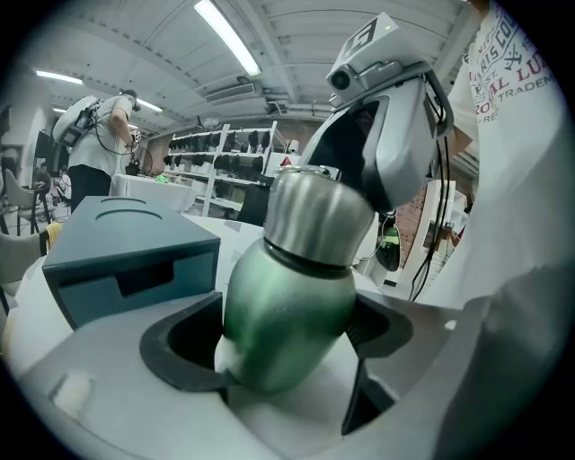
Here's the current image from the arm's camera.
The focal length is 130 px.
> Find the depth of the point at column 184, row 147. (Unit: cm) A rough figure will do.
Approximately 243 cm.
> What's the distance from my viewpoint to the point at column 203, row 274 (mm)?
It's 124 mm away.
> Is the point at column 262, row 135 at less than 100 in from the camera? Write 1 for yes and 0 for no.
1
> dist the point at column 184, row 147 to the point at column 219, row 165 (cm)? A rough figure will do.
Looks like 142 cm.
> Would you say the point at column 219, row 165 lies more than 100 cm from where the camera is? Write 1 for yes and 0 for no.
1
